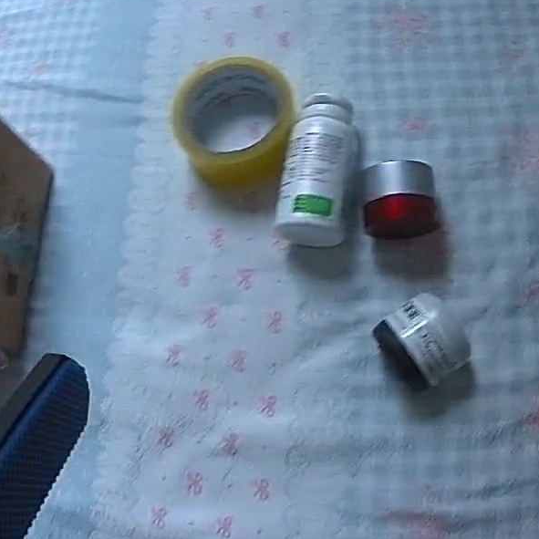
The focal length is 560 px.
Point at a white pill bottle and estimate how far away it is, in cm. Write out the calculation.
Location: (321, 140)
Edges: (307, 245), (327, 95)
Span in the image = sqrt((327 - 307)^2 + (245 - 95)^2) = 151 px
Actual span: about 10.9 cm
Distance = focal length * actual span / span in the image = 560 * 10.9 / 151 = 40.4 cm
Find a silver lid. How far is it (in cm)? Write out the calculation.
Location: (398, 177)
Edges: (362, 183), (433, 177)
Span in the image = sqrt((433 - 362)^2 + (183 - 177)^2) = 71 px
Actual span: about 4.7 cm
Distance = focal length * actual span / span in the image = 560 * 4.7 / 71 = 37.1 cm
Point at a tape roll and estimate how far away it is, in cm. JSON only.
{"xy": [230, 90], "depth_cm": 44.5}
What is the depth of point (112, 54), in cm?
47.8
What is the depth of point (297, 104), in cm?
44.0
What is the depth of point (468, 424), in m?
0.336
